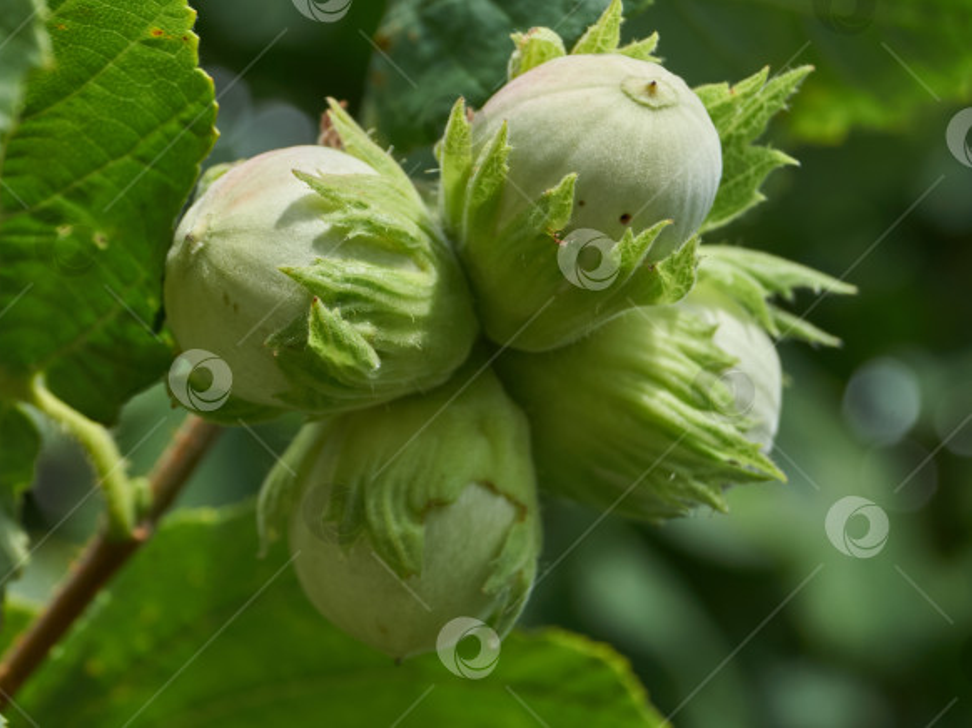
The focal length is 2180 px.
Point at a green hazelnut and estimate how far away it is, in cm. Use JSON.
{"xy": [318, 281], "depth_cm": 13.9}
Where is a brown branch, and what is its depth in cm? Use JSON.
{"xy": [101, 563], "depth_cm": 16.9}
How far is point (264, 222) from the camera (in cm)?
14.1
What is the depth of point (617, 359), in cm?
14.9
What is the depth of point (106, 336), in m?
0.161
